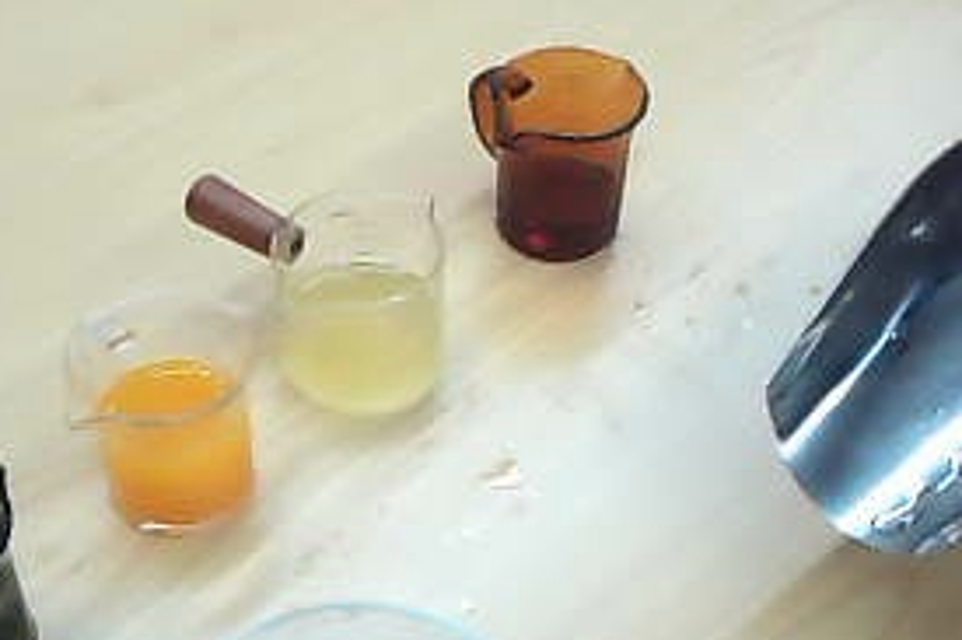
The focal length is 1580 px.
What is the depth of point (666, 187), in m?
0.655
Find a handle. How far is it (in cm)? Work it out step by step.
Position in the image: (215, 204)
Edge pixels: (188, 190), (301, 246)
Size in the image = √((301 - 188)² + (246 - 190)²) = 126 px
Actual size ≈ 4.7 cm
Depth = focal length × actual size / size in the image = 1580 × 4.7 / 126 = 58.9 cm
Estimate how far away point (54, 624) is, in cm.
50.8
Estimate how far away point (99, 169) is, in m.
0.657
